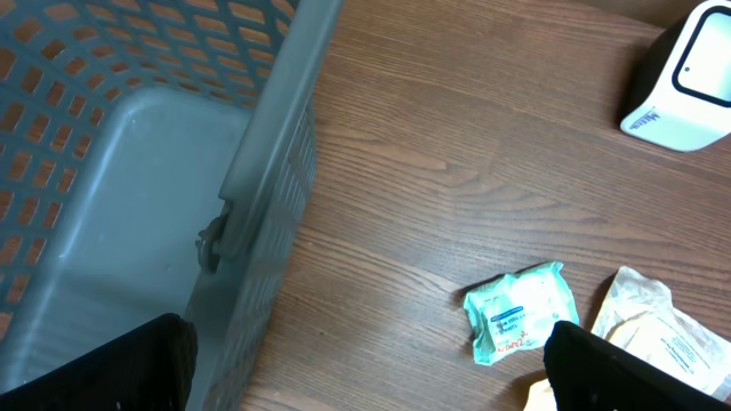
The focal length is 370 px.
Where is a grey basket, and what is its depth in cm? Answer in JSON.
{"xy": [143, 80], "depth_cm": 38.4}
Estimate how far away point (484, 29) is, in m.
0.45
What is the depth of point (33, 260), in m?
0.35
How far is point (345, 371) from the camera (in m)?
0.38
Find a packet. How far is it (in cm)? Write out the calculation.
Location: (516, 306)
Endpoints: (472, 327), (571, 295)
Size in the image = √((571 - 472)² + (327 - 295)²) = 104 px
True size ≈ 10.5 cm
Depth = focal length × true size / size in the image = 370 × 10.5 / 104 = 37.4 cm
